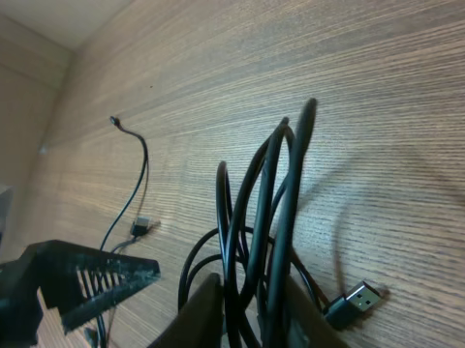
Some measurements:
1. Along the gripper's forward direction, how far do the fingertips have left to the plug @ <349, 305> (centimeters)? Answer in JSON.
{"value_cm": 4.7}
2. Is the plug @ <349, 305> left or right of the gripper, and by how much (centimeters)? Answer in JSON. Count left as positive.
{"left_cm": -5.1}
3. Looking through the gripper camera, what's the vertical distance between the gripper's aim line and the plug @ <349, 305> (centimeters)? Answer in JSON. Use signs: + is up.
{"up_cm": -5.8}
